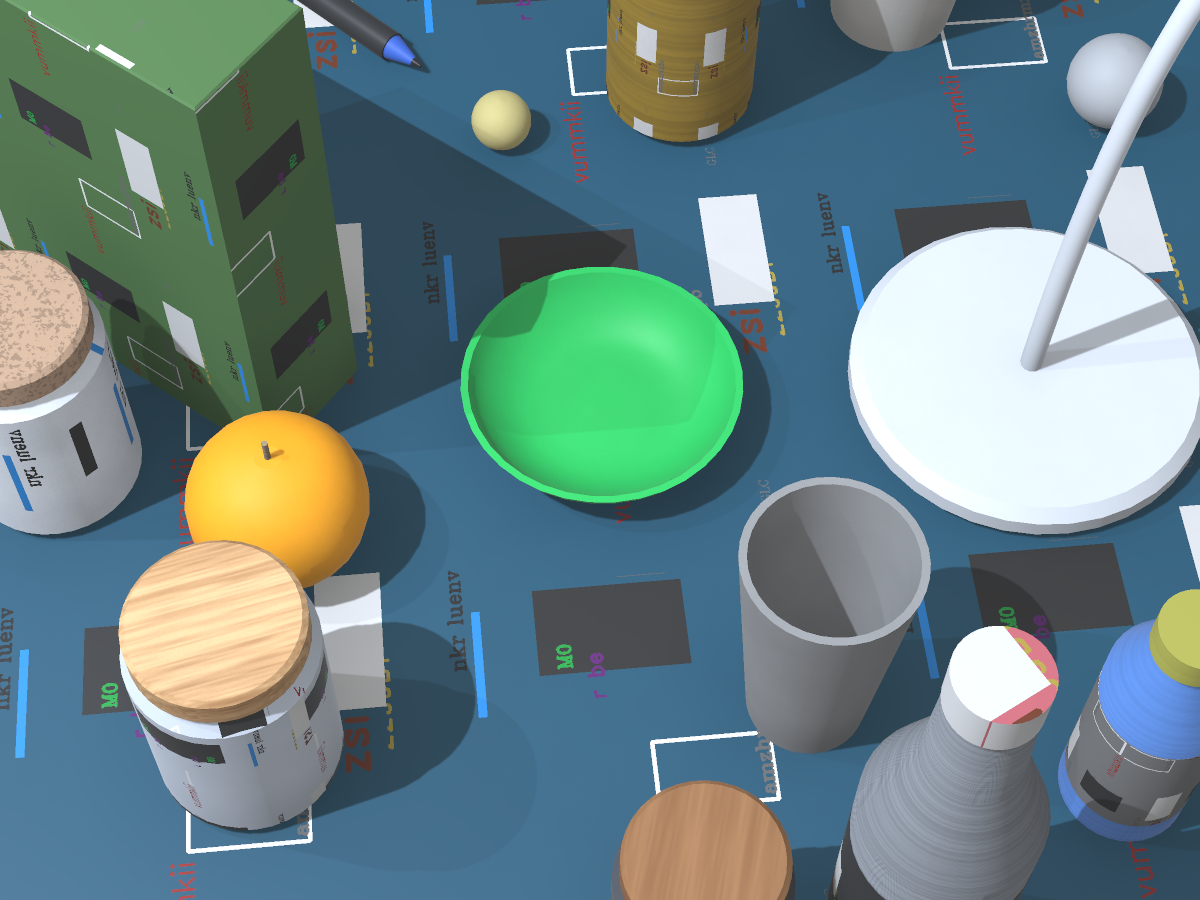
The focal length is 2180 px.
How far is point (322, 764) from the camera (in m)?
0.804
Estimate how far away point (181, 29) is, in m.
0.733
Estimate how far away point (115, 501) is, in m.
0.881
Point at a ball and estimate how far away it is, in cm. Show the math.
Location: (501, 120)
Opposite edges: (471, 120), (530, 120)
Span in the image = 530 − 471 = 59 px
Real span ≈ 2.6 cm
Depth = focal length × real span / span in the image = 2180 × 2.6 / 59 = 96.1 cm
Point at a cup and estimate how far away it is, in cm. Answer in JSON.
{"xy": [827, 588], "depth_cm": 82.2}
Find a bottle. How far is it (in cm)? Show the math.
Location: (957, 784)
Opposite edges: (874, 751), (1048, 799)
Span in the image = √((1048 − 874)² + (799 − 751)²) = 180 px
Real span ≈ 5.4 cm
Depth = focal length × real span / span in the image = 2180 × 5.4 / 180 = 65.4 cm
